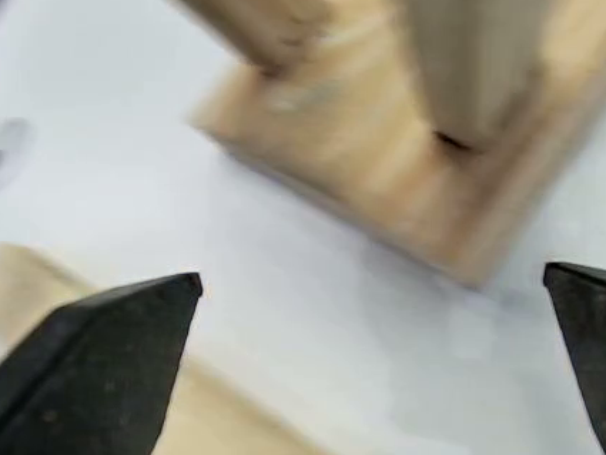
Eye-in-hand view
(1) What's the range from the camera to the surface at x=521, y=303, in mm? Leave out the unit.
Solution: 130
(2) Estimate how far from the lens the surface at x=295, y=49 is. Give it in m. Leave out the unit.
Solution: 0.197
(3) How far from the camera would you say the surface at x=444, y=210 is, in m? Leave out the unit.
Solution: 0.135
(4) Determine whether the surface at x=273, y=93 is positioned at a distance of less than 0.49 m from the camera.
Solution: yes
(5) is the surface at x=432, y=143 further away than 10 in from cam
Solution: no
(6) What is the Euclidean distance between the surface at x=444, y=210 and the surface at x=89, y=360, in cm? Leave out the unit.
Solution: 10.7
